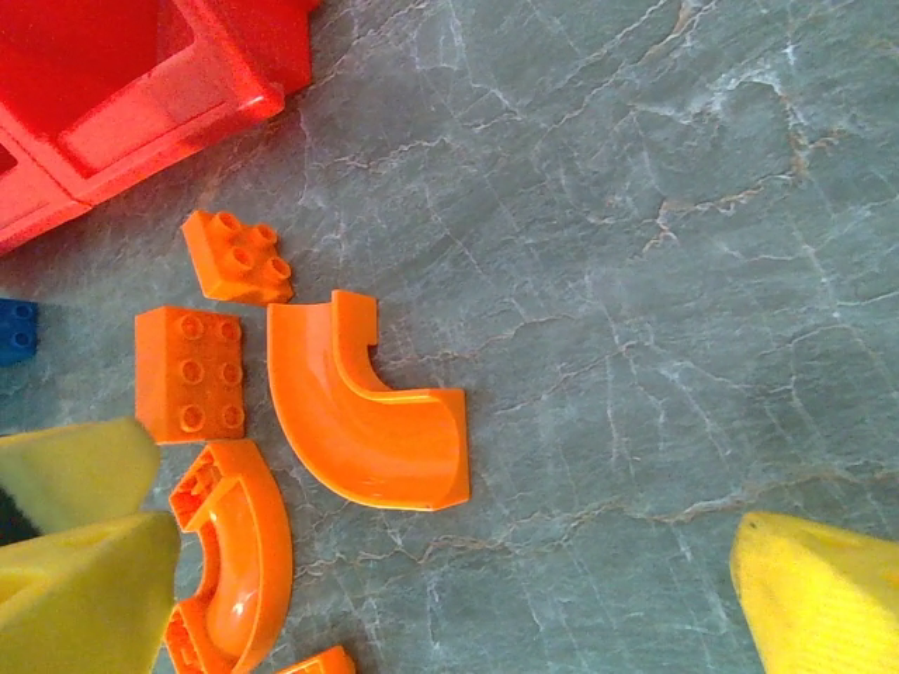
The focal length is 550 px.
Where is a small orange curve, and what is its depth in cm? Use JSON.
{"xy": [388, 448], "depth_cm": 15.9}
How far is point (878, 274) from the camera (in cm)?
11.2
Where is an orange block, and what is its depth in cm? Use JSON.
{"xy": [188, 372], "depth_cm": 19.4}
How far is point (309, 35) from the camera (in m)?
0.213
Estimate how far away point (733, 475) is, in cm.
12.2
